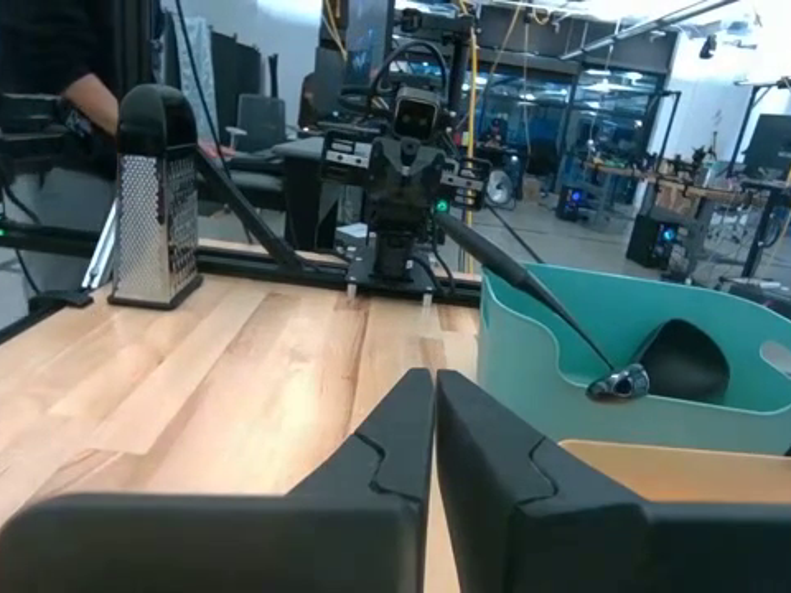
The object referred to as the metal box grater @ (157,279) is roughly 24.6 cm long.
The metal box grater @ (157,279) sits 62.0 cm from the camera.
